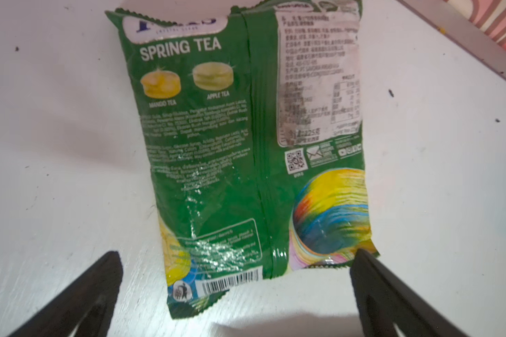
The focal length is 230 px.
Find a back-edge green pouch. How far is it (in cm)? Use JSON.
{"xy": [245, 83], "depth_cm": 10.7}
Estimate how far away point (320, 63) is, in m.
0.12
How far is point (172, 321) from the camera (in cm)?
14.1
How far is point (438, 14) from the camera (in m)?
0.18
